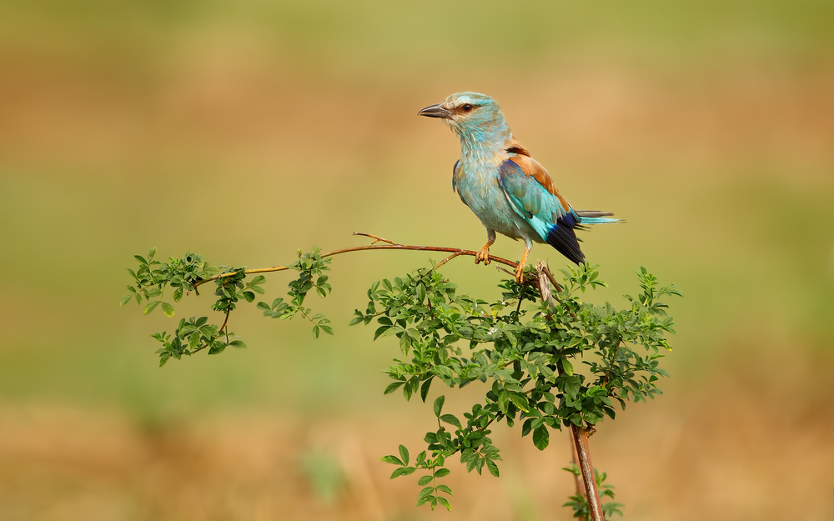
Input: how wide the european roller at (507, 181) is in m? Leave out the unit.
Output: 0.10
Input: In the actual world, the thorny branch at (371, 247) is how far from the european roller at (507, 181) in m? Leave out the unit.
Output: 0.30
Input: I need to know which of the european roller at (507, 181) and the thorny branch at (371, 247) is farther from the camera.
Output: european roller
